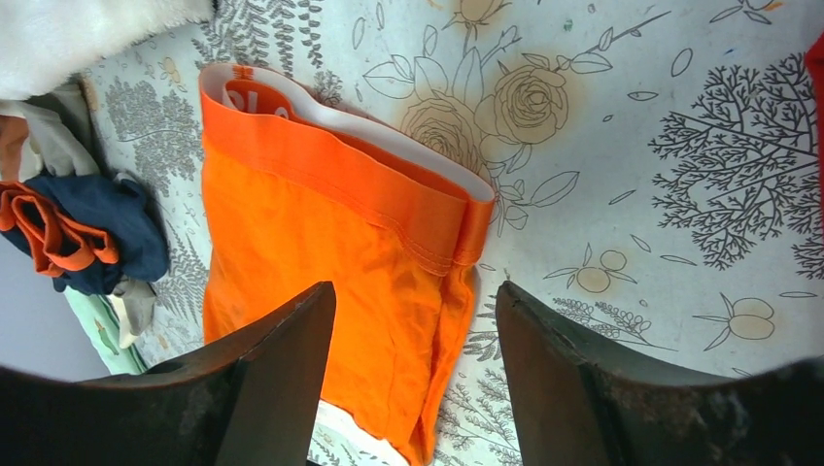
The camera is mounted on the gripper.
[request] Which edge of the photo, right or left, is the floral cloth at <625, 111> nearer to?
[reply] right
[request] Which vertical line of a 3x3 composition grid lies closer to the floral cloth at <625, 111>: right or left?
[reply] right
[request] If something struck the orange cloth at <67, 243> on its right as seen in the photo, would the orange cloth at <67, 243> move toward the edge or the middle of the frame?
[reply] the edge
